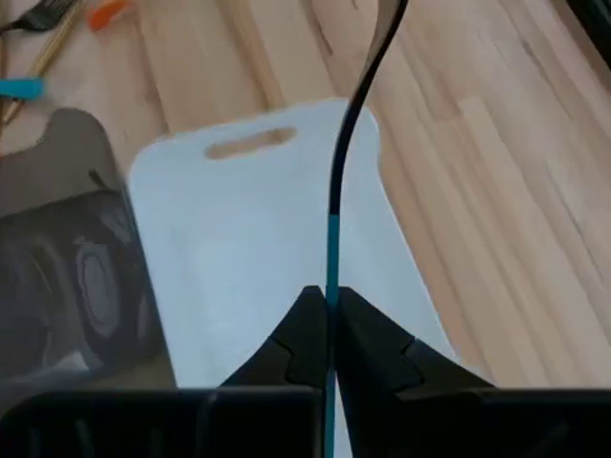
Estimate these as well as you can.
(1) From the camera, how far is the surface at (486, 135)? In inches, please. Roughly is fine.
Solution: 14
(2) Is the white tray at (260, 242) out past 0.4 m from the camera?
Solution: No.
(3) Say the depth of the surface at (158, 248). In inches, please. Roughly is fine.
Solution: 11
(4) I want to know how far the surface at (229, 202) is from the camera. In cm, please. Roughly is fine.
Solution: 29
